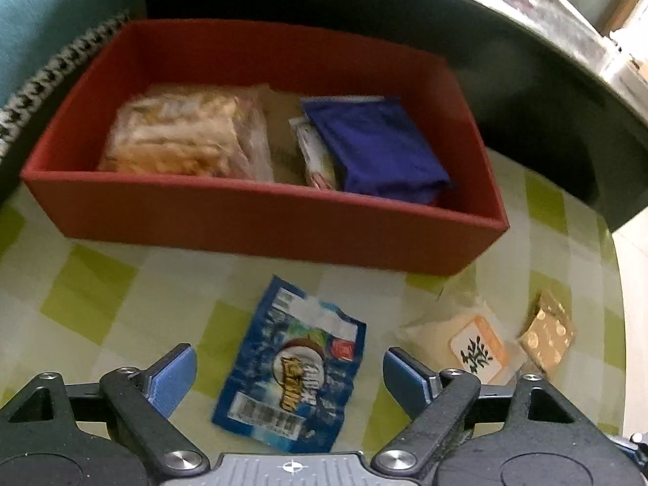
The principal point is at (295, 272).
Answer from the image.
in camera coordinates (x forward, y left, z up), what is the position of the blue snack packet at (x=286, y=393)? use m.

(0.184, 0.002, -0.065)

